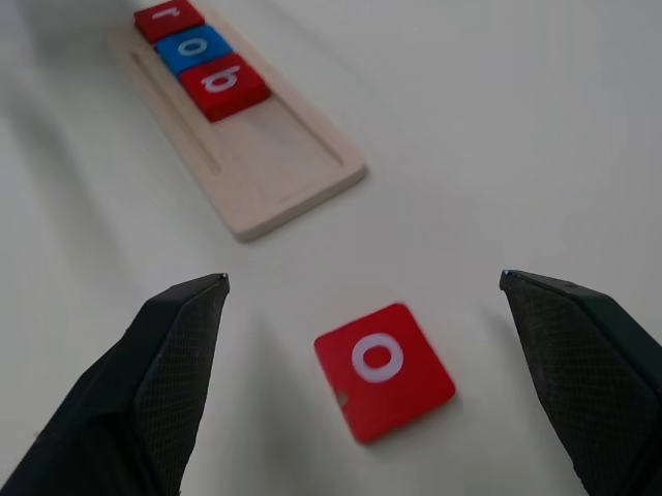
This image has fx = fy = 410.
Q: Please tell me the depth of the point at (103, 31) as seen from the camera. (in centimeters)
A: The depth is 22.5 cm.
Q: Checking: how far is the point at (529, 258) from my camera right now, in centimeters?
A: 14.5 cm, roughly.
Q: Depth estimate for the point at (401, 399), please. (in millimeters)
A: About 114 mm.
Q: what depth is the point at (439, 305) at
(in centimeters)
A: It's about 13.5 cm away.
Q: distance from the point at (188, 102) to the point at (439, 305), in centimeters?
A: It's about 14.1 cm.
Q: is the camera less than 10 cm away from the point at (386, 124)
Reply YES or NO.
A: NO
